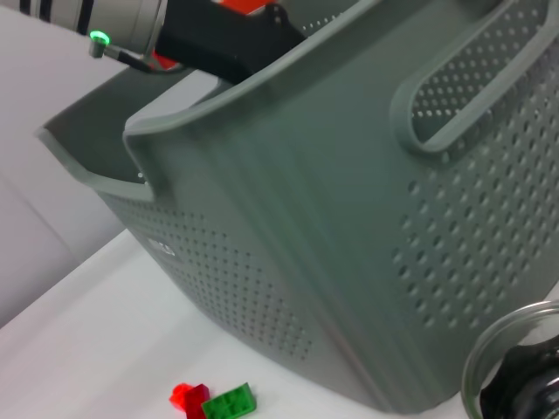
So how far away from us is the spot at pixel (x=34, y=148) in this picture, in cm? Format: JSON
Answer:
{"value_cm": 70.2}
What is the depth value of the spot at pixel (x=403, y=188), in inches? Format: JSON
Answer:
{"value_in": 8.4}
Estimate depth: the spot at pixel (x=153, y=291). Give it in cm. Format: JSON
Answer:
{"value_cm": 55.3}
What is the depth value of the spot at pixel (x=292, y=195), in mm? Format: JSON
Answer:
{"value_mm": 196}
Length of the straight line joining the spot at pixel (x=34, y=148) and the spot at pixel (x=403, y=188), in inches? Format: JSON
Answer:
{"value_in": 24.5}
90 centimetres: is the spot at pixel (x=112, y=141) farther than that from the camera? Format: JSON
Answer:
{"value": false}
